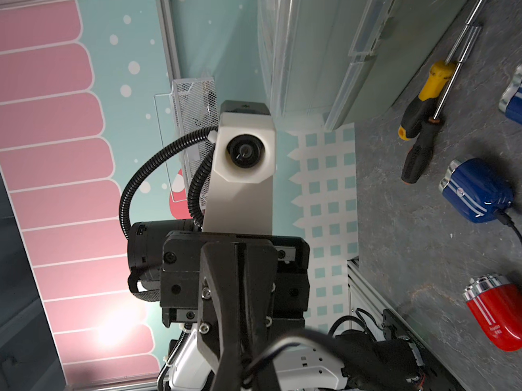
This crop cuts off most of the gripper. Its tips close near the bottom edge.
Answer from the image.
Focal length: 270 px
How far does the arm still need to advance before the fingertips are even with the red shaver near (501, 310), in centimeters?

15.0 centimeters

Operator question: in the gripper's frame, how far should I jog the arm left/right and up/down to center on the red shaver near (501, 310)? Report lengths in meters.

Right: 0.272 meters, down: 0.123 meters

